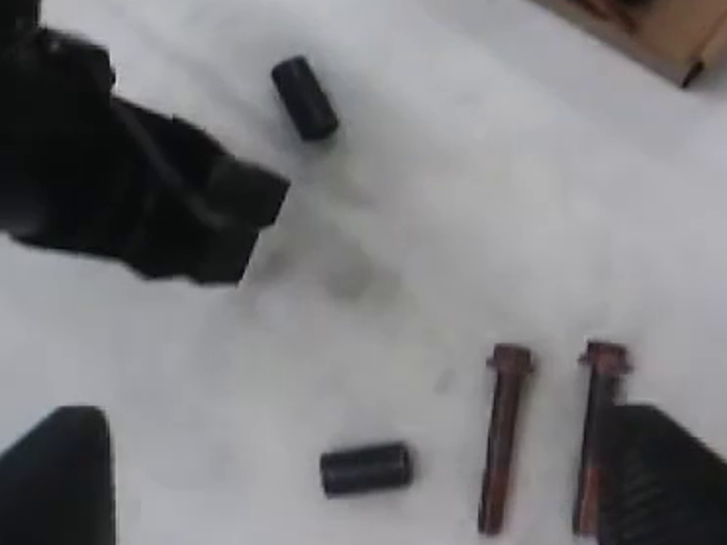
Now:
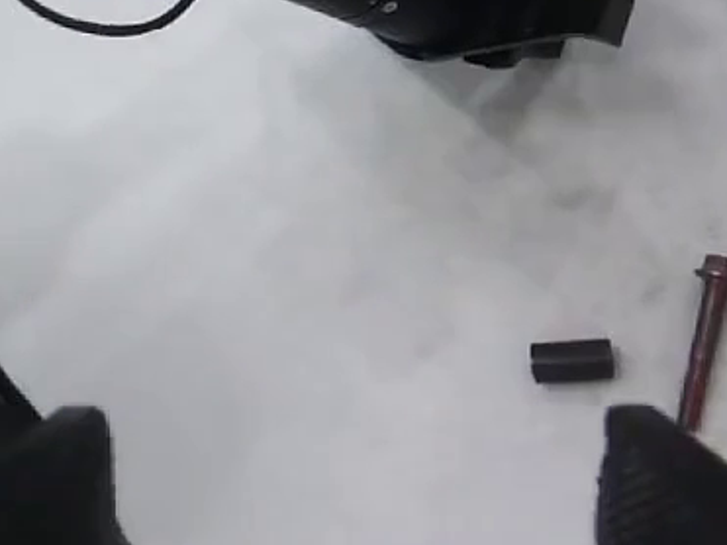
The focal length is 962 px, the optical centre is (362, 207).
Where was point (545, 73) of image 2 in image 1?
[316, 146]
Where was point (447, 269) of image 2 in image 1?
[227, 376]
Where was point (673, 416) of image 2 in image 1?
[474, 522]
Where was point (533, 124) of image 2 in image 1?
[308, 205]
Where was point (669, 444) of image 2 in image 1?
on the gripper
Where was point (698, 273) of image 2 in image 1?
[489, 364]
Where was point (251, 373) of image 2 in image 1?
hidden
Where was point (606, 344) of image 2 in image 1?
[399, 448]
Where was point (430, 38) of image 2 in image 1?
moved
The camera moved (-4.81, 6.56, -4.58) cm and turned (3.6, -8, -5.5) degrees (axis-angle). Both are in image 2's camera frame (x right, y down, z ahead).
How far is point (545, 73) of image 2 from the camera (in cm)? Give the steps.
In image 1: (316, 146)
Lens distortion: small
Corrected for the turn = (316, 146) rotated by (-3.6, 8, 5.5) degrees = (454, 209)
Shift in y = 209 - 73 = 136 px
Pixels from centre = 209 - 207 = 2 px
Depth = (focal length · move down - pixels from centre · move ahead) / shift = (962 · 6.56 - 2 · (-4.58)) / 136 = (6310.72 - (-9.16)) / 136 = 6319.88 / 136 = 46.5 cm
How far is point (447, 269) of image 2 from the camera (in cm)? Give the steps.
In image 1: (227, 376)
Lens distortion: small
Corrected for the turn = (227, 376) rotated by (-3.6, 8, 5.5) degrees = (343, 429)
Shift in y = 429 - 269 = 160 px
Pixels from centre = 429 - 207 = 222 px
Depth = (focal length · move down - pixels from centre · move ahead) / shift = (962 · 6.56 - 222 · (-4.58)) / 160 = (6310.72 - (-1016.76)) / 160 = 7327.48 / 160 = 45.8 cm
